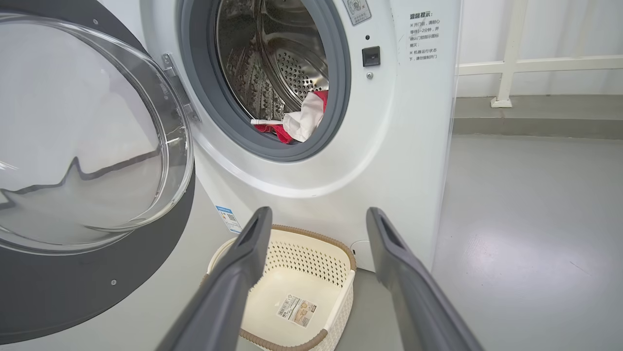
sensor-to-white railing @ 511,63 distance:
78.8 cm
the basket @ 312,236 z distance from camera:
51.8 cm
dist the point at 309,166 to the white railing @ 511,63:
84.7 cm
the point at 158,320 camera range:
57.6 cm
the basket @ 312,236–the point at 514,24 distance:
93.1 cm
depth reading for the point at 298,252:
57.1 cm
depth of the point at 520,157:
73.9 cm
